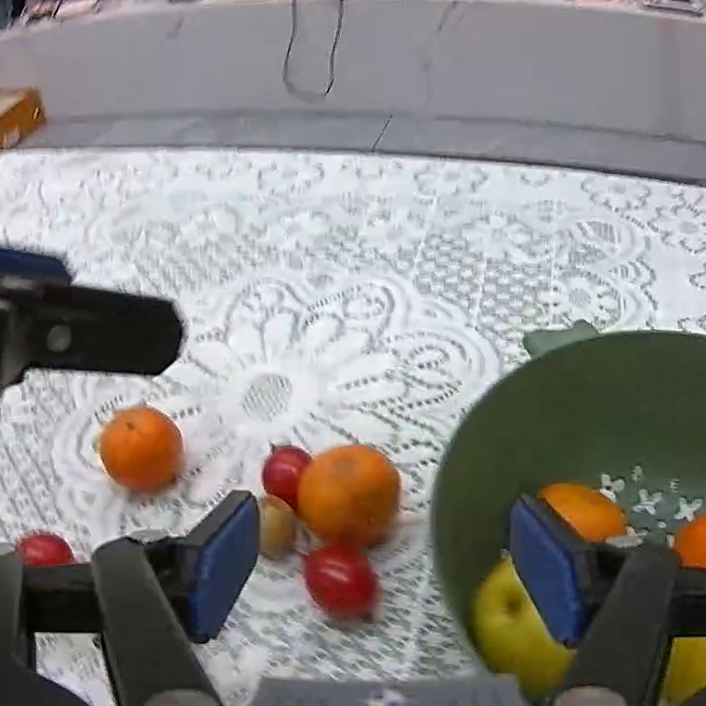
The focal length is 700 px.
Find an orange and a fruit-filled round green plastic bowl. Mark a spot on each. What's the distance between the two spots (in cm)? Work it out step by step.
Orange: at (348, 486), depth ≈ 29.4 cm
Fruit-filled round green plastic bowl: at (688, 423), depth ≈ 31.0 cm
Difference in the image plane ≈ 16.2 cm
Depth difference = 31.0 - 29.4 = 1.6 cm
Straight-line distance = √(difference in the image plane² + depth difference²) = √(16.2² + 1.6²) = 16.3 cm
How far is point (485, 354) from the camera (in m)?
0.413
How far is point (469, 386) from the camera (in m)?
0.394
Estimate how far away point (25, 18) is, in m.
1.762
